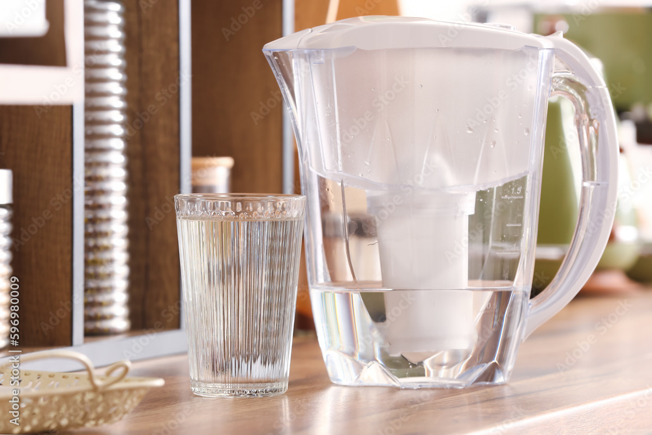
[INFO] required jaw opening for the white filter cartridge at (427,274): 5.9 centimeters.
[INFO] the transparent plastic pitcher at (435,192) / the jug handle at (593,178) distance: 13.0 centimeters.
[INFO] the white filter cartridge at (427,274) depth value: 80.4 centimeters.
